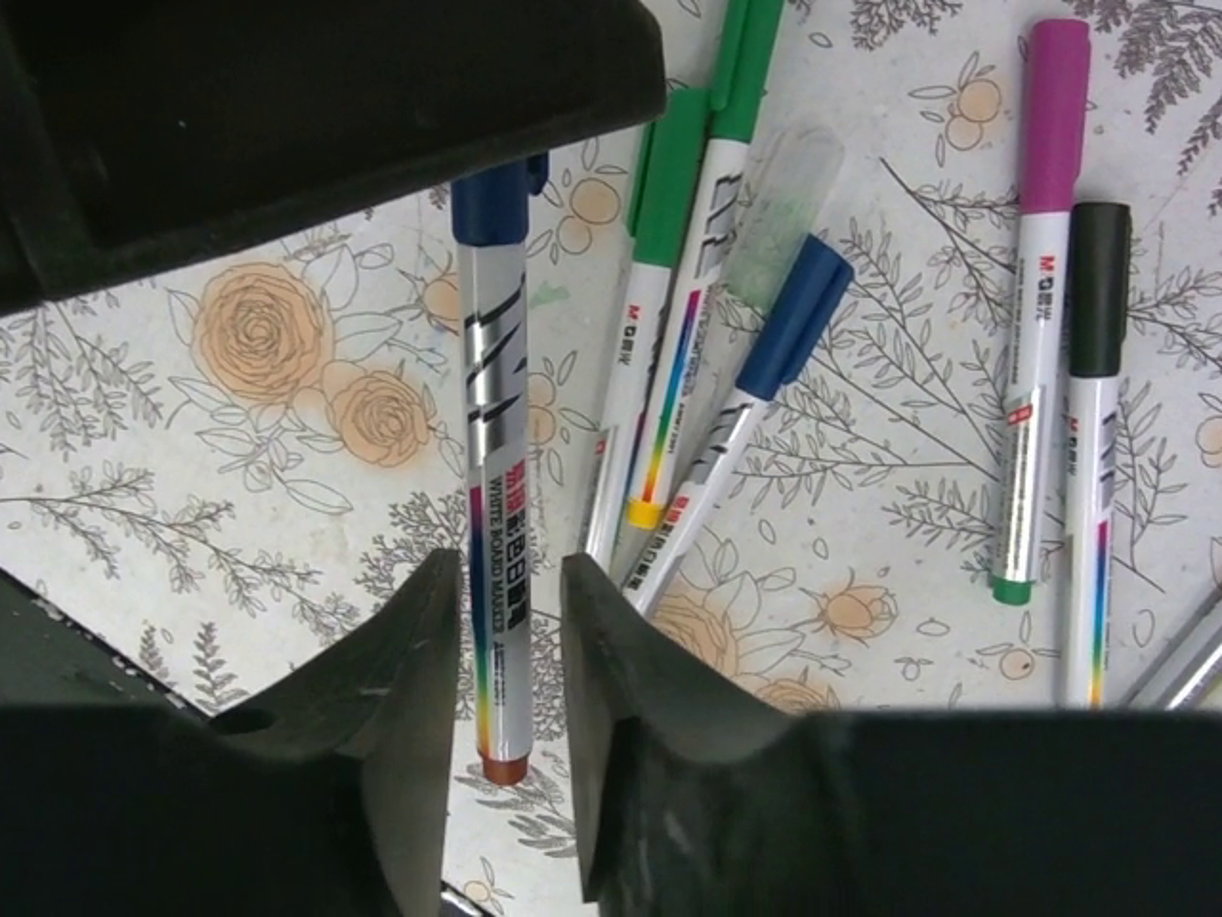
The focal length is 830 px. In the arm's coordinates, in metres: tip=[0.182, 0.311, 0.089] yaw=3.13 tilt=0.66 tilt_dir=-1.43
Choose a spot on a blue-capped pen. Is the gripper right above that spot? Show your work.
Blue-capped pen: at (820, 277)
Spot straight below the gripper: (511, 569)
Offset right in the image ≈ 0.066 m
Offset up in the image ≈ 0.051 m
Image right, in the arm's axes = (cos(yaw), sin(yaw)) = (cos(3.13), sin(3.13)) = (-1.000, 0.012)
Image up, in the arm's axes = (-sin(yaw), cos(yaw)) = (-0.012, -1.000)
Move = offset right * image right + offset up * image up = 0.066 * (-1.000, 0.012) + 0.051 * (-0.012, -1.000) = (-0.067, -0.050) m
Target = tip + move = (0.182, 0.311) + (-0.067, -0.050) = (0.115, 0.261) m
Length of the move = sqrt((-0.067)^2 + (-0.050)^2) = 0.084 m
Lined up (within 0.02 m)? 0.084 >= 0.02, so no
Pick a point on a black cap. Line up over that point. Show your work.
Black cap: at (1100, 220)
Spot straight below the gripper: (511, 569)
Offset right in the image ≈ 0.129 m
Offset up in the image ≈ 0.065 m
Image right, in the arm's axes = (cos(yaw), sin(yaw)) = (cos(3.13), sin(3.13)) = (-1.000, 0.012)
Image up, in the arm's axes = (-sin(yaw), cos(yaw)) = (-0.012, -1.000)
Move = offset right * image right + offset up * image up = 0.129 * (-1.000, 0.012) + 0.065 * (-0.012, -1.000) = (-0.130, -0.063) m
Target = tip + move = (0.182, 0.311) + (-0.130, -0.063) = (0.052, 0.248) m
Length of the move = sqrt((-0.130)^2 + (-0.063)^2) = 0.144 m
Lined up before the move (within 0.02 m)? 0.144 >= 0.02, so no
